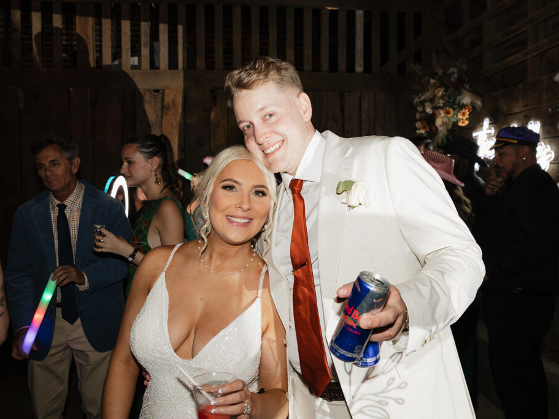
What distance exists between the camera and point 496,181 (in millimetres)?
3804

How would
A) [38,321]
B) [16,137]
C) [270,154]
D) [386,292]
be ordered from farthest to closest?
[16,137], [38,321], [270,154], [386,292]

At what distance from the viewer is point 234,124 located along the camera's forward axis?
5.43 m

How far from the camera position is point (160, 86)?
5.42 m

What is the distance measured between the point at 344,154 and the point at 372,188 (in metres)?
0.21

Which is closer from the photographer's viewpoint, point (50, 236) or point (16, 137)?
point (50, 236)

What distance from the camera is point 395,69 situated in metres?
5.67

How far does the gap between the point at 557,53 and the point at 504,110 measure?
804mm

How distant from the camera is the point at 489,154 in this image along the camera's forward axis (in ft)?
14.4

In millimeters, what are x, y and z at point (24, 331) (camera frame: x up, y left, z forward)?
(-788, 1646, 3049)

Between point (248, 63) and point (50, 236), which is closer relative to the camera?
point (248, 63)

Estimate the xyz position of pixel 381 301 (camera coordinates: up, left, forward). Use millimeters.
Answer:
(-217, -240, 1101)

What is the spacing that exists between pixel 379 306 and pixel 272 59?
117 centimetres

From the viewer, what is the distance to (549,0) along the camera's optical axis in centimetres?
365

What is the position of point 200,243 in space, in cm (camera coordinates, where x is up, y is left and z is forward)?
(-15, 35, 207)

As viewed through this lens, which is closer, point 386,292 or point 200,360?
point 386,292

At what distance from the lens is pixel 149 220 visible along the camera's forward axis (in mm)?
3149

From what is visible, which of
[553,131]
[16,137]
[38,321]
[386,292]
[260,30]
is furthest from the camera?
[260,30]

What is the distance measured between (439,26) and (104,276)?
462 centimetres

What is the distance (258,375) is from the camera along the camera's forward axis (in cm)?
190

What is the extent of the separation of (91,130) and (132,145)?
2305mm

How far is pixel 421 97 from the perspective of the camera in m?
5.09

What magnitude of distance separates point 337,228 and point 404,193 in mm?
251
